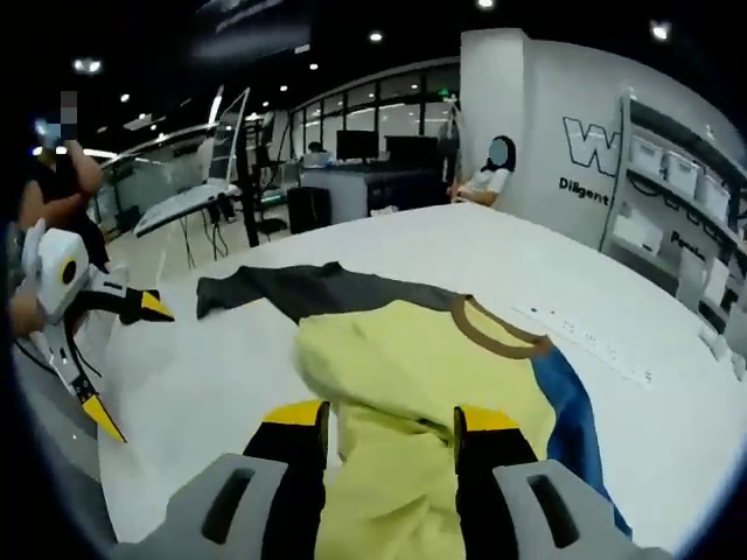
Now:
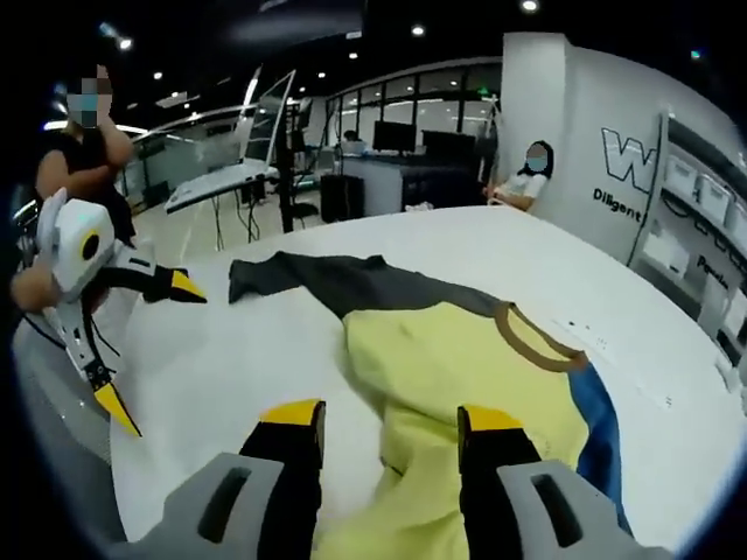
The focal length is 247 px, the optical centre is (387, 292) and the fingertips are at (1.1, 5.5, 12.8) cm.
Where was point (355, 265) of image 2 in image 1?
[313, 273]
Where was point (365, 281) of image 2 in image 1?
[322, 288]
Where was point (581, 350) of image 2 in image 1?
[544, 335]
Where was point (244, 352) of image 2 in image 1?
[212, 364]
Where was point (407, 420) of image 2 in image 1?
[359, 415]
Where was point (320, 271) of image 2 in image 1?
[280, 282]
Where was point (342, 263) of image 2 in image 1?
[302, 272]
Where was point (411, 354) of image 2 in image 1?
[364, 353]
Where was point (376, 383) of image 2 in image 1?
[328, 382]
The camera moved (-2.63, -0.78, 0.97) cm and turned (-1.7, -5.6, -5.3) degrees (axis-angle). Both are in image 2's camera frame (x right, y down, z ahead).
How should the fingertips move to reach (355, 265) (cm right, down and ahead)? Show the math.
Same point in image 1: (313, 273)
Lens distortion: too large to triangulate
Depth by eye ≈ 35.9 cm
Right of the camera = (x - centre x) * depth / focal length = (355 - 387) * 35.9 / 247 = -4.7 cm
Down from the camera = (y - centre y) * depth / focal length = (265 - 292) * 35.9 / 247 = -3.9 cm
Offset = (right, down, depth) - fingertips = (-4.7, -3.9, 35.9) - (1.1, 5.5, 12.8) = (-5.8, -9.4, 23.1) cm
Between the fingers? no
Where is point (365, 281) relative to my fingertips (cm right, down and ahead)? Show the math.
Same point in image 1: (322, 288)
Lens distortion: too large to triangulate
Depth by eye ≈ 32.8 cm
Right of the camera = (x - centre x) * depth / focal length = (365 - 387) * 32.8 / 247 = -2.9 cm
Down from the camera = (y - centre y) * depth / focal length = (281 - 292) * 32.8 / 247 = -1.5 cm
Offset = (right, down, depth) - fingertips = (-2.9, -1.5, 32.8) - (1.1, 5.5, 12.8) = (-4.0, -7.0, 20.0) cm
Between the fingers? no
